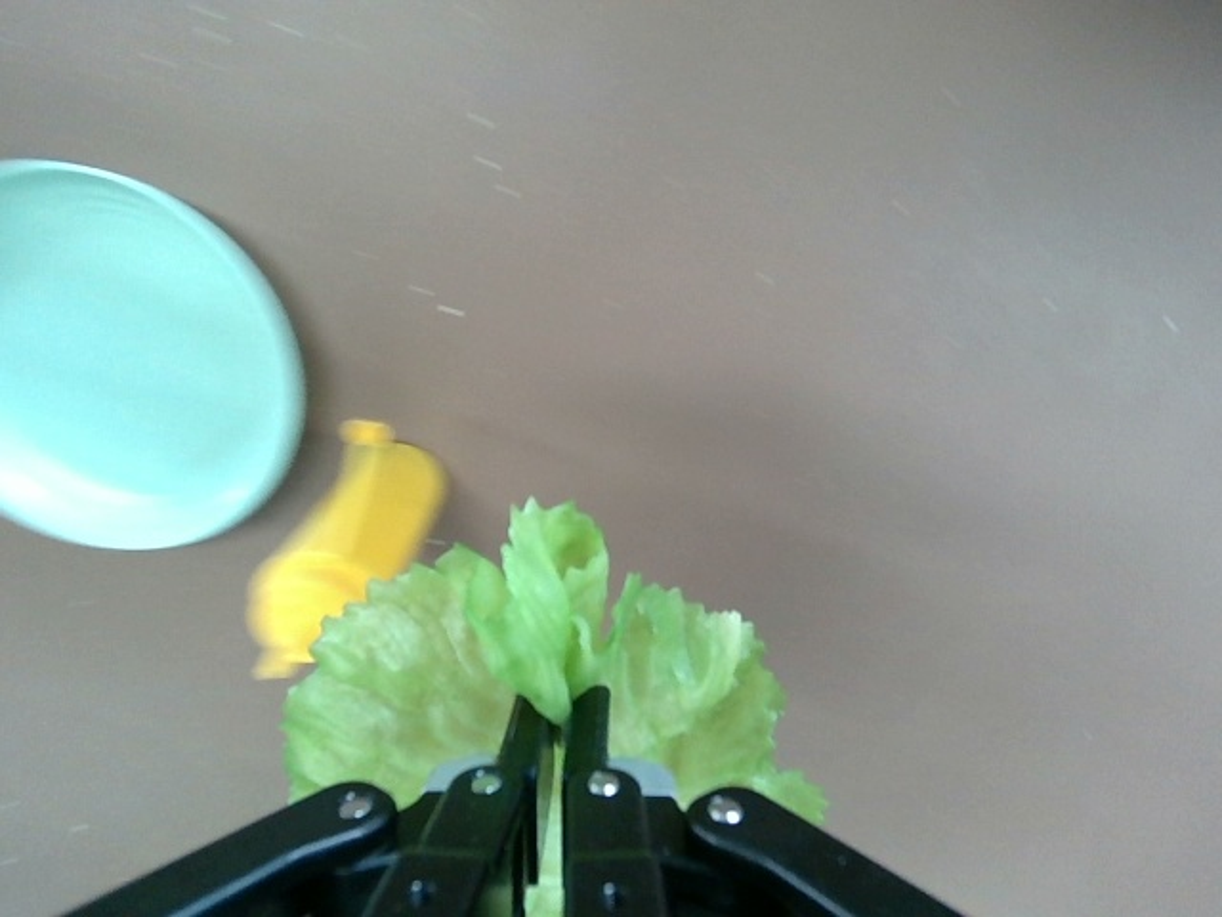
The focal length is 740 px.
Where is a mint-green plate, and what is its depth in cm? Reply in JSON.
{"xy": [155, 383], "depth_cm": 39.5}
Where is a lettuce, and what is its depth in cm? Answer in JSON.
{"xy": [422, 669], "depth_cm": 16.7}
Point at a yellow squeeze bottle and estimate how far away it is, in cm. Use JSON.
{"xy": [367, 530], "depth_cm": 31.2}
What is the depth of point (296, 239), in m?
0.378
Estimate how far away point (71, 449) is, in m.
0.406
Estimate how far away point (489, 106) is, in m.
0.359
